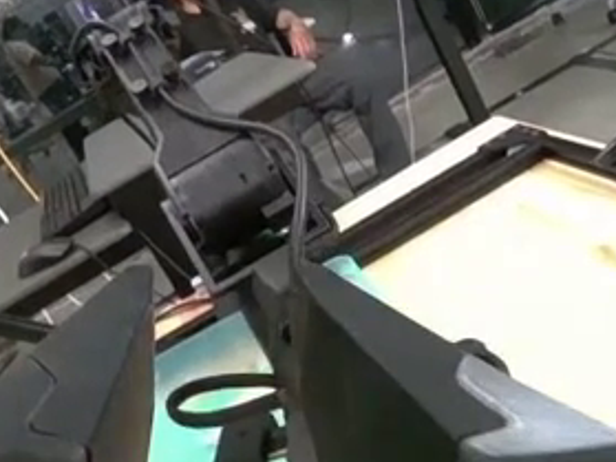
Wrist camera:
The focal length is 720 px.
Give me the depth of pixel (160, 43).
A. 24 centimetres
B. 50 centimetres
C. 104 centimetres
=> B
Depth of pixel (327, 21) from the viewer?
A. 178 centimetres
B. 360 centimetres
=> B
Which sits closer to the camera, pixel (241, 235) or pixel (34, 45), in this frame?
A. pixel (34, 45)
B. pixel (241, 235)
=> B
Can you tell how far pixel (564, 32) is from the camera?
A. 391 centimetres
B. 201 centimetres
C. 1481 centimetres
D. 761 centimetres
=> A
